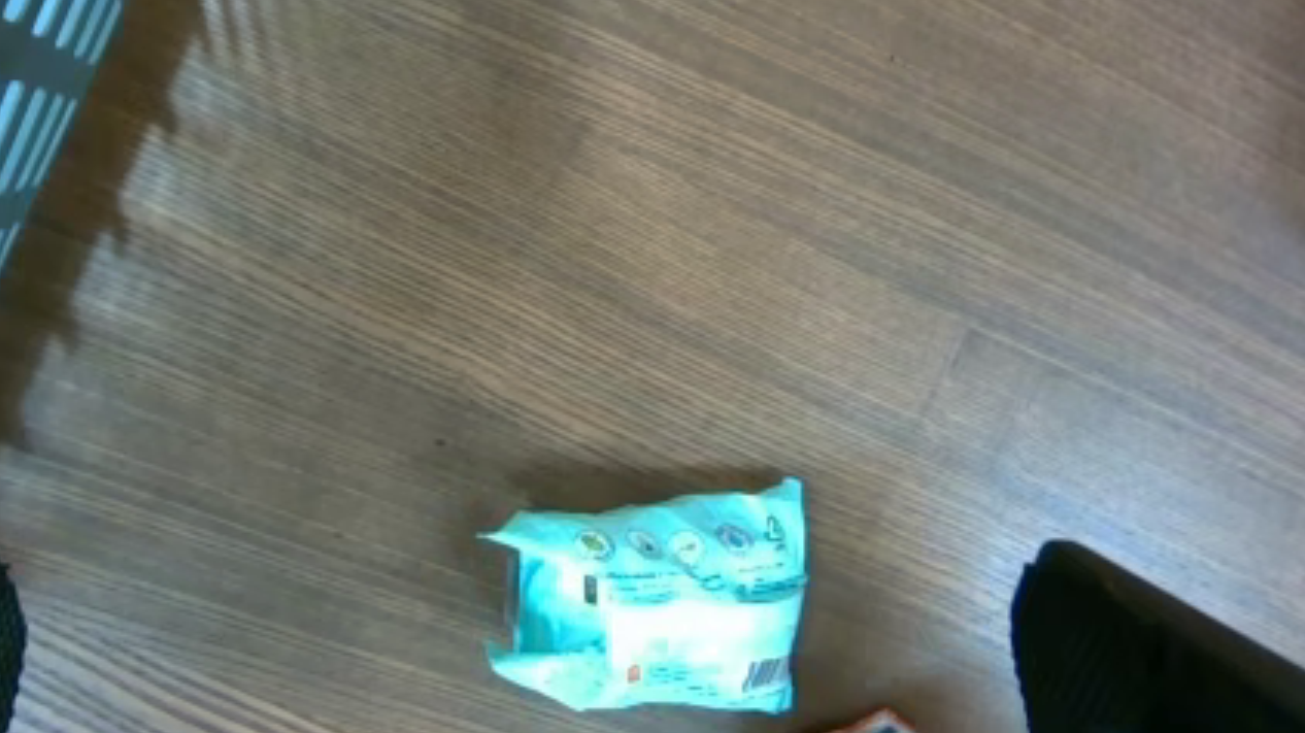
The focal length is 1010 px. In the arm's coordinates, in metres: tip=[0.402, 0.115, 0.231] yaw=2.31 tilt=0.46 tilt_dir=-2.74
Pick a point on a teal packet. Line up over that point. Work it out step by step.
Teal packet: pixel (654, 598)
Where the gripper would land: (401, 327)
Offset right in the picture ≈ 0.077 m
Offset up in the picture ≈ -0.083 m
Picture right, in the arm's axes = (cos(yaw), sin(yaw)) = (cos(2.31), sin(2.31)) = (-0.674, 0.739)
Picture up, in the arm's axes = (-sin(yaw), cos(yaw)) = (-0.739, -0.674)
Move = offset right × picture right + offset up × picture up = 0.077 × (-0.674, 0.739) + (-0.083) × (-0.739, -0.674) = (0.009, 0.113) m
Goal = tip + move = (0.402, 0.115) + (0.009, 0.113) = (0.411, 0.228) m
Length of the move = √(0.009² + 0.113²) = 0.113 m
Already lined up (within 0.02 m)? 0.113 ≥ 0.02, so no
